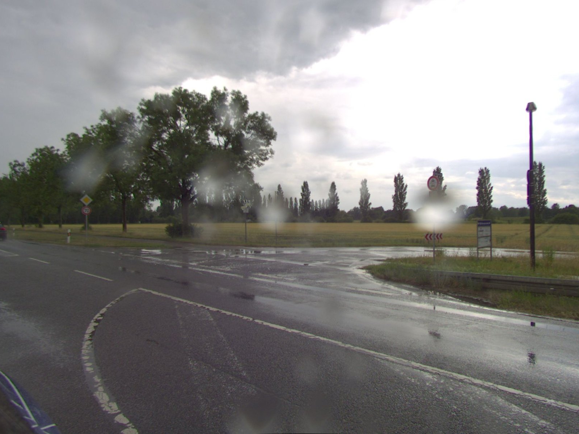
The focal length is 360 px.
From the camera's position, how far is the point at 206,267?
41.3 feet

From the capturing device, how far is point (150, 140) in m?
28.5

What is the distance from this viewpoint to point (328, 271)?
1169 cm

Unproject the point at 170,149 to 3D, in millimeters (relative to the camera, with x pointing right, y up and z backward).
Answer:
(-9737, 5391, -30176)

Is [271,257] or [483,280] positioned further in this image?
[271,257]

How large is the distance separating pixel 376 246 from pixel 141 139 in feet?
77.7

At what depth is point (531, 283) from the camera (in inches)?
282

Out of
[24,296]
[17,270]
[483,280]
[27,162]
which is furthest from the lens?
[27,162]

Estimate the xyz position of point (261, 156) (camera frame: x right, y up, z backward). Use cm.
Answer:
(-246, 518, -3176)

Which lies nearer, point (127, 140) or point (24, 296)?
point (24, 296)

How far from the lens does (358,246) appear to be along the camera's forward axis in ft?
84.3

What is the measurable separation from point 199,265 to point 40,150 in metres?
46.8

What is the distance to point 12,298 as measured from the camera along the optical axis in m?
7.26

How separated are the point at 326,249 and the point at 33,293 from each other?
17.6 metres

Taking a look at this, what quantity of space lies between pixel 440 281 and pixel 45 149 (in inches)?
2263

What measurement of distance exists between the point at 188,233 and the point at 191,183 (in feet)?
20.6

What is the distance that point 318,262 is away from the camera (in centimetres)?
1468

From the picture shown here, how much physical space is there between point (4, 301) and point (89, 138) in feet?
127

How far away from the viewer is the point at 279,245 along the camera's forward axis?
2826 centimetres

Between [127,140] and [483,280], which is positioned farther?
[127,140]

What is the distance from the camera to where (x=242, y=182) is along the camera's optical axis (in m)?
29.1

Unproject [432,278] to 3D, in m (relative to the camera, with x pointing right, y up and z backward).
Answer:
(3.62, -1.50, -8.94)

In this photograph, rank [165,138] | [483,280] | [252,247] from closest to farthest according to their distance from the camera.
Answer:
[483,280], [252,247], [165,138]
